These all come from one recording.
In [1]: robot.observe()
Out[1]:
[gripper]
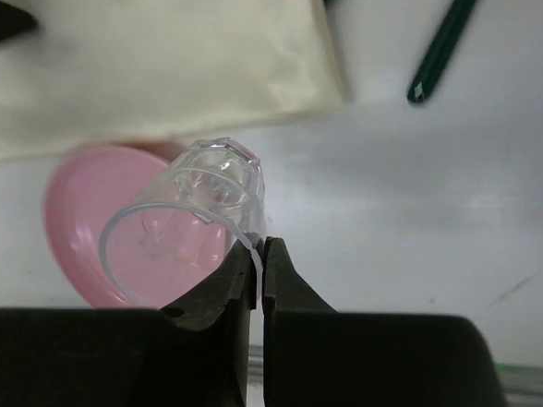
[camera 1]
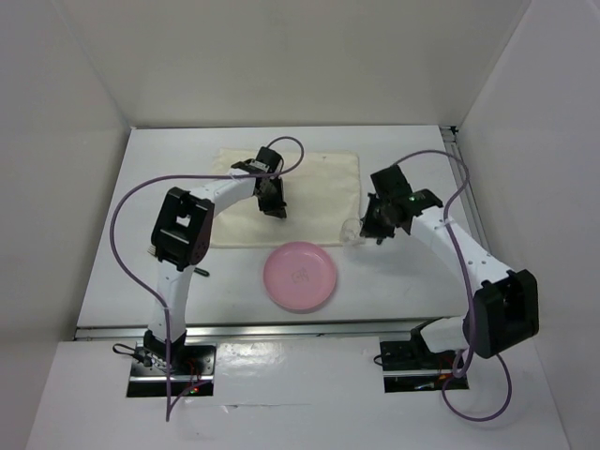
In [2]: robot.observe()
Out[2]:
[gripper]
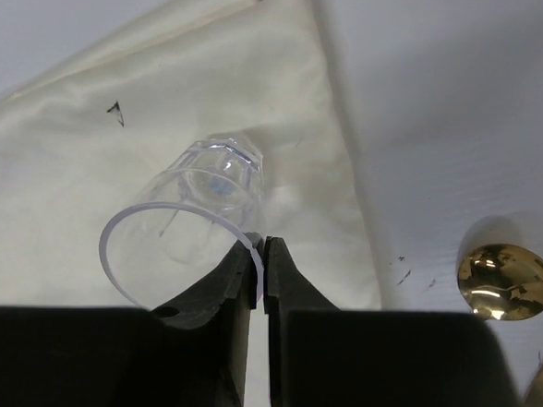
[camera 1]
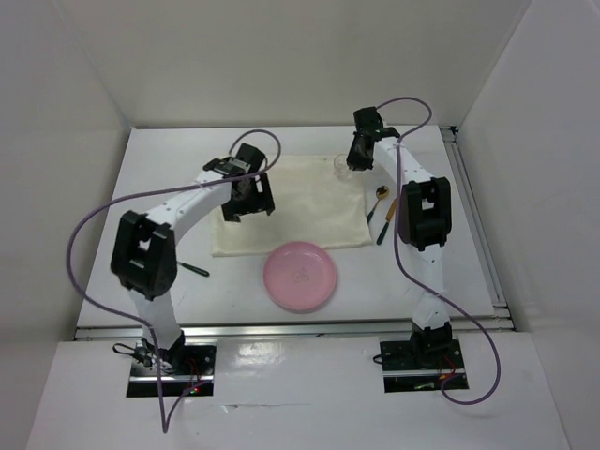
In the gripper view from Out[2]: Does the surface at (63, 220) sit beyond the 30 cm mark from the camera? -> No
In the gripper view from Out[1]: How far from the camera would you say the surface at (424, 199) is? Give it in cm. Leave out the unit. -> 24.4
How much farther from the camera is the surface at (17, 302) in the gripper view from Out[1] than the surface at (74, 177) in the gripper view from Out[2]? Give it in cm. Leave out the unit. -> 21.8
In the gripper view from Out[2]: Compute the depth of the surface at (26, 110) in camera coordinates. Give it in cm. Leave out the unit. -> 21.4
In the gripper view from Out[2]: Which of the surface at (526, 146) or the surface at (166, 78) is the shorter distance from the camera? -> surface at (526, 146)
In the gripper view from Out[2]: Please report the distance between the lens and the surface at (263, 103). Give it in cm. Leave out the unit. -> 17.9
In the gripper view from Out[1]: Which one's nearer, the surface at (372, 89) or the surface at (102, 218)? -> surface at (372, 89)
